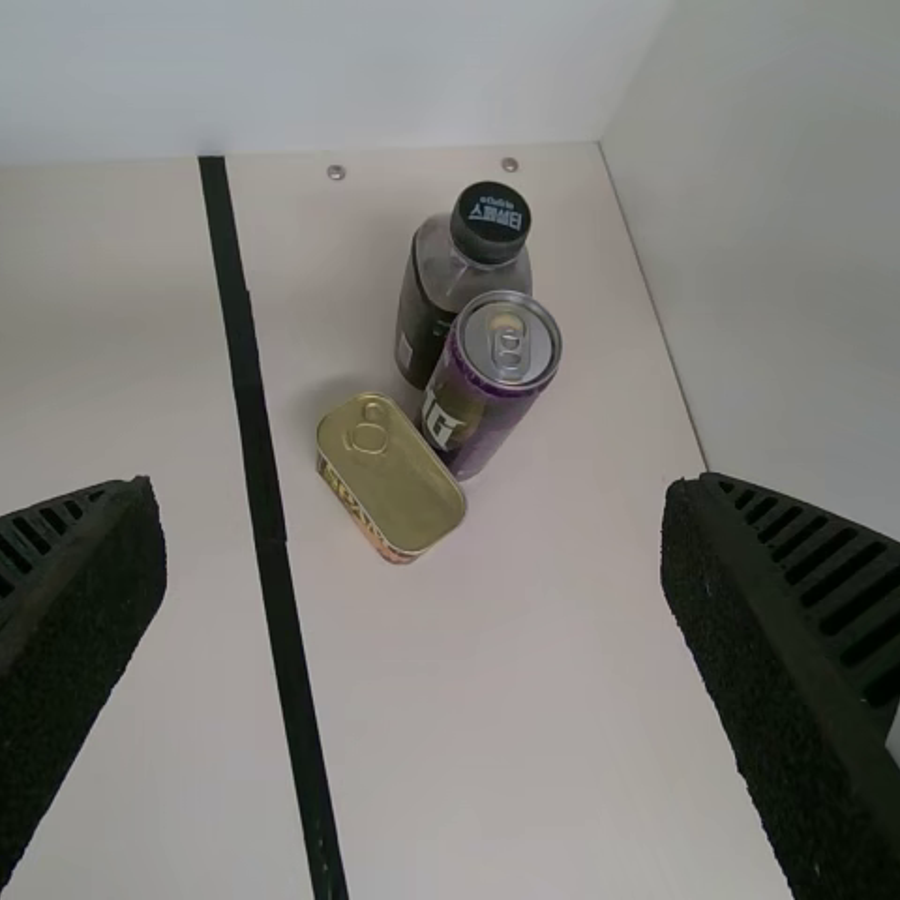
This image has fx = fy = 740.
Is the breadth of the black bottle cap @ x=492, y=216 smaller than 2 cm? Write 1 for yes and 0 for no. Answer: 0
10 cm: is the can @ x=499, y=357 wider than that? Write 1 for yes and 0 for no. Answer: 0
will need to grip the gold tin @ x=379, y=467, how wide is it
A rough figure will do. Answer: 6 cm
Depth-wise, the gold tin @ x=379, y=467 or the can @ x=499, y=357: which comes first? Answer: the can
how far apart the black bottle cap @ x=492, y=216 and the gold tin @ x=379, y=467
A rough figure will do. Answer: 16 cm
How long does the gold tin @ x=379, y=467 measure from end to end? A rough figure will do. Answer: 10 cm
